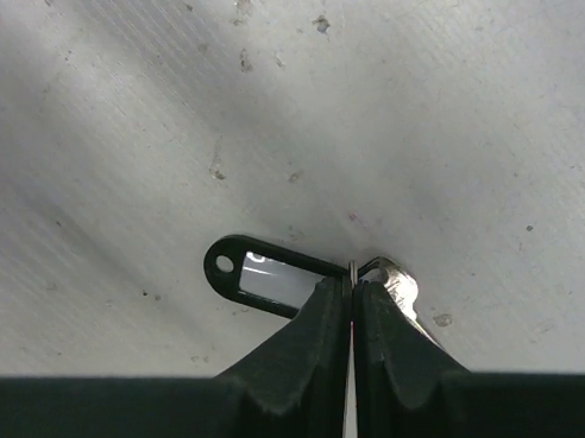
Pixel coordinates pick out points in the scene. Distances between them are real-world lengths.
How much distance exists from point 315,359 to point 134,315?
0.10m

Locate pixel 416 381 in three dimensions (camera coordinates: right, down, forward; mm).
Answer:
(18, 24, 74)

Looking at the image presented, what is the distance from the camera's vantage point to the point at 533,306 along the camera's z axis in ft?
0.50

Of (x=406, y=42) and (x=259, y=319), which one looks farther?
(x=259, y=319)

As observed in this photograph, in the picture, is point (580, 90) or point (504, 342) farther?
point (504, 342)

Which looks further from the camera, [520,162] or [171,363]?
[171,363]

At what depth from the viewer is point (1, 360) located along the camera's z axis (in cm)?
18.4

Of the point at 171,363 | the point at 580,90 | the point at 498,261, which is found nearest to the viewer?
the point at 580,90

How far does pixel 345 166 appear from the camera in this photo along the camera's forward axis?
0.474 ft

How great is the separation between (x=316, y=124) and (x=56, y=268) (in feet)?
0.30

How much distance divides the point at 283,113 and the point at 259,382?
3.32 inches

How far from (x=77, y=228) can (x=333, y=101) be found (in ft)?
0.28

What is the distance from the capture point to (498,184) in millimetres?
140

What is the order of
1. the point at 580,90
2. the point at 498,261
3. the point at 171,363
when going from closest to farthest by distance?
the point at 580,90, the point at 498,261, the point at 171,363

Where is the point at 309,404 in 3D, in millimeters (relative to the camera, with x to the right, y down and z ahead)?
(3, 27, 76)

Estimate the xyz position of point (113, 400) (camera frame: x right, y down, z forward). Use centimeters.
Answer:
(-1.1, 1.1, 3.4)

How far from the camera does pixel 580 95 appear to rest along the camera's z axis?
0.13 meters

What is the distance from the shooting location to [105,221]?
16.0 centimetres

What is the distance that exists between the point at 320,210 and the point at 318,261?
16mm

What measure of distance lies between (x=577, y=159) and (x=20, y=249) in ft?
0.54

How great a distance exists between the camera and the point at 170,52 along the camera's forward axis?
0.14 metres

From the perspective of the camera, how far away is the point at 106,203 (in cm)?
15.8

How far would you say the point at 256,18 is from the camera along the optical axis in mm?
134
